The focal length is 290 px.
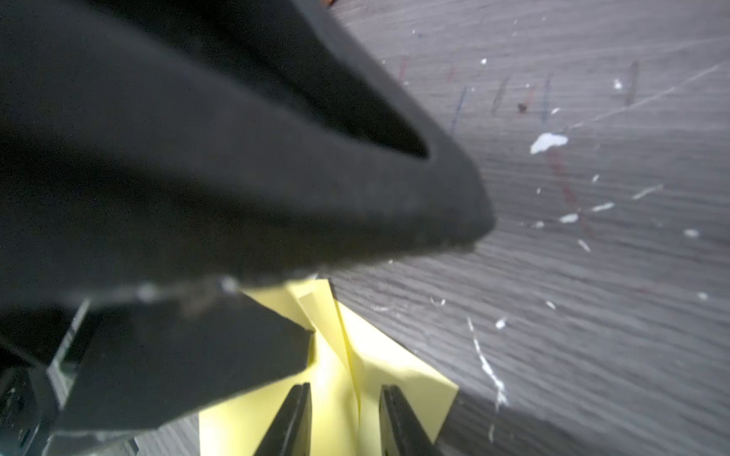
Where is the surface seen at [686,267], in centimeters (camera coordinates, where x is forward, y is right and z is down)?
(7.7, 8.2, 1.0)

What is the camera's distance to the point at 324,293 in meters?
0.122

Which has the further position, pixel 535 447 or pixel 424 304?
pixel 424 304

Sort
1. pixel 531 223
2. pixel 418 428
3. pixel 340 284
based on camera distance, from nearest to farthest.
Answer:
pixel 418 428 < pixel 531 223 < pixel 340 284

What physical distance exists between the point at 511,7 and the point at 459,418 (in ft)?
0.511

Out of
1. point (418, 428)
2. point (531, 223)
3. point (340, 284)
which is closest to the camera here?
point (418, 428)

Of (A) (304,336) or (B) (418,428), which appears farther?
(A) (304,336)

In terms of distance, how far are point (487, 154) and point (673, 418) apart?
0.275ft

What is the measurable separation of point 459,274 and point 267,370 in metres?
0.076

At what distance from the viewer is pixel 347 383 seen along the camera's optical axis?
0.342 ft

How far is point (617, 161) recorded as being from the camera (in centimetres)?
9.2

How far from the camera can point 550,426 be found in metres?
0.077

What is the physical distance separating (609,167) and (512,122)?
0.034 m

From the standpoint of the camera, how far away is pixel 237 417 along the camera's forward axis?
4.71 inches

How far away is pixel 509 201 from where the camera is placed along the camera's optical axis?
0.102m

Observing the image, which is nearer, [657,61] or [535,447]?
[535,447]

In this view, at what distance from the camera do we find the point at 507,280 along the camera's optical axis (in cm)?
9.4

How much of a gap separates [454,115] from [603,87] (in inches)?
1.91

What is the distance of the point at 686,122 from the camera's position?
3.47 inches

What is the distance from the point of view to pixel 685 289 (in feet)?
0.247

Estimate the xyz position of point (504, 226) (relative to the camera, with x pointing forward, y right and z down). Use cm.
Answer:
(10.0, 4.7, 0.0)

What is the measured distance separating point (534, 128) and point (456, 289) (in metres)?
0.062

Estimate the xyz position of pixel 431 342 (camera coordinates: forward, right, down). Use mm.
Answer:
(97, 22, 36)
